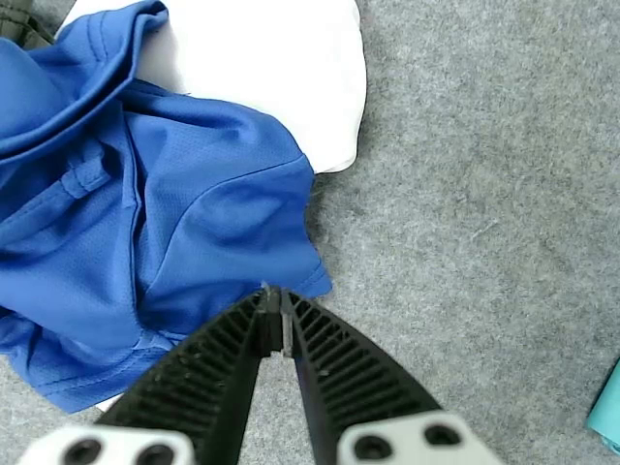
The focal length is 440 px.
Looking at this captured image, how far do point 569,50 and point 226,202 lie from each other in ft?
0.708

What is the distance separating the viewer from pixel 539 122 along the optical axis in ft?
0.851

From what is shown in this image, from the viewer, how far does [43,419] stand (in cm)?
28.7

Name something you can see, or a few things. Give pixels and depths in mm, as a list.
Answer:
- white shirt (270, 67): 209 mm
- blue shirt (145, 222): 185 mm
- teal shirt (606, 411): 270 mm

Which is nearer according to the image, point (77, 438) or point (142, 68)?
point (77, 438)

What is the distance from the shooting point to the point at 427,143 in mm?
261

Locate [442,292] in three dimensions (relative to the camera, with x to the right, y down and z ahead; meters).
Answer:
(0.089, 0.040, 0.273)

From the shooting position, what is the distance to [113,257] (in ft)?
0.583

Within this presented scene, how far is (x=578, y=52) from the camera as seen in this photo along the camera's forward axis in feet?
0.830

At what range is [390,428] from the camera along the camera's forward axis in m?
0.074

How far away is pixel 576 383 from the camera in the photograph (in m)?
0.279

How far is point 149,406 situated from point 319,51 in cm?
18.0

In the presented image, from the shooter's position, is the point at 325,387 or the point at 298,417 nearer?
the point at 325,387

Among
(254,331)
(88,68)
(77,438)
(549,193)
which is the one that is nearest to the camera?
(77,438)

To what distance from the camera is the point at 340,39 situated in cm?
21.7

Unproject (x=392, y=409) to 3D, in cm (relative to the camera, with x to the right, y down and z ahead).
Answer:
(1.8, 3.4, 8.3)

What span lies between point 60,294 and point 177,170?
0.067m

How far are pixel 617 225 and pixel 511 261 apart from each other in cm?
6.6
